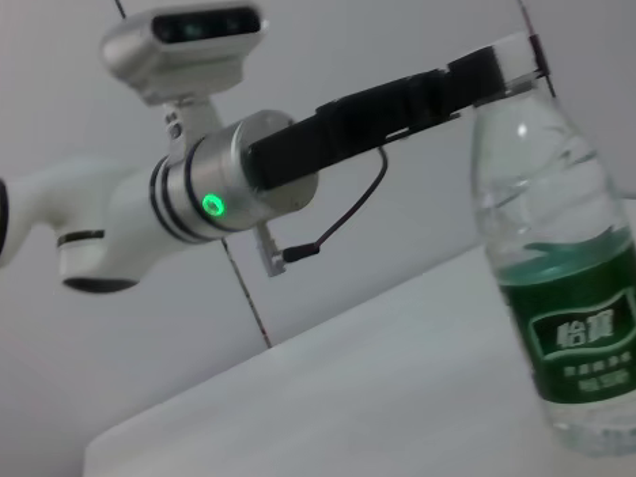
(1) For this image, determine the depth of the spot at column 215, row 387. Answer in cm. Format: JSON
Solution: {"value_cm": 82.7}
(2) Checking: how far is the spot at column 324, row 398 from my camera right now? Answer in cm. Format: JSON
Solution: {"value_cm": 68.3}
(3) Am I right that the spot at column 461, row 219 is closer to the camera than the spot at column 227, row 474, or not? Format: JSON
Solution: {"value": false}
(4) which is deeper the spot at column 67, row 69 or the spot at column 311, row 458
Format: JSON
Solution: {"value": "spot at column 67, row 69"}
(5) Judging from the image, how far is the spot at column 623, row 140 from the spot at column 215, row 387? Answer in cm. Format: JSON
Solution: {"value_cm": 48.1}
